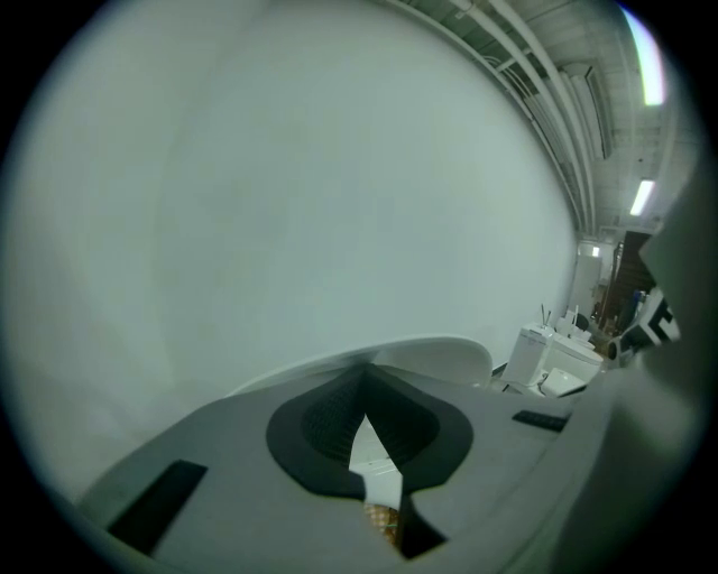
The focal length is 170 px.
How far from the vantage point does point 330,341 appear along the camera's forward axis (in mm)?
573

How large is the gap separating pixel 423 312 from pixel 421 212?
0.405 metres

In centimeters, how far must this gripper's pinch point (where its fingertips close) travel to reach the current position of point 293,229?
46.3

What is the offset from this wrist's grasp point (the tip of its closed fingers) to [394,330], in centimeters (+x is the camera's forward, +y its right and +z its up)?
(54.4, 12.8, -12.7)

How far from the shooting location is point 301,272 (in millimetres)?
497

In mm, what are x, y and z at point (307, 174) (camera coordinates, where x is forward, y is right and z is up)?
(442, -156, 332)

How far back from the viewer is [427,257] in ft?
2.102

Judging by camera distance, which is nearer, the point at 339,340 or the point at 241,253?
the point at 241,253

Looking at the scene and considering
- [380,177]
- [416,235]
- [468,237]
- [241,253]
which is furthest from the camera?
[468,237]

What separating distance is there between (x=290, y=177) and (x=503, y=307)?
4.462 ft

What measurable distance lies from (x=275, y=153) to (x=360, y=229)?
1.166 ft

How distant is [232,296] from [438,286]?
0.758 meters

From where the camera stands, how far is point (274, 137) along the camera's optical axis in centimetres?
37.8

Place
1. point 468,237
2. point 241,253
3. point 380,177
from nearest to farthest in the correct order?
point 241,253 < point 380,177 < point 468,237

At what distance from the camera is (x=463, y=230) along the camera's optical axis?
682mm

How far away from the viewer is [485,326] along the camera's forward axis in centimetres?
89.2

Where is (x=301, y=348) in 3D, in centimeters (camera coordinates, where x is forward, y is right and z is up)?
(54.1, -20.2, -21.6)

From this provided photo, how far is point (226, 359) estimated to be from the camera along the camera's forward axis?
45.7 centimetres

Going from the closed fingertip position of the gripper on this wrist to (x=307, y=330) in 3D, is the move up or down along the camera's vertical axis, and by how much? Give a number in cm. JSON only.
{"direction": "down", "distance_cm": 9.7}

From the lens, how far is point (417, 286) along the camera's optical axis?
65.0cm

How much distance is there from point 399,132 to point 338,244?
496mm

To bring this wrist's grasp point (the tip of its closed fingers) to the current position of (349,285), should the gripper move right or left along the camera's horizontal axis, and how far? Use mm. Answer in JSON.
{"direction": "left", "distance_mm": 44}

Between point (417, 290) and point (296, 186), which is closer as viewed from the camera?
point (296, 186)

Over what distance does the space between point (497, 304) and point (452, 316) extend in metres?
0.445

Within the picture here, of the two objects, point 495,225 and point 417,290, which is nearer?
point 417,290

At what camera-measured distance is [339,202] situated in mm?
493

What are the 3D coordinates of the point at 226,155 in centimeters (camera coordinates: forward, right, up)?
(34.2, -39.2, 38.1)
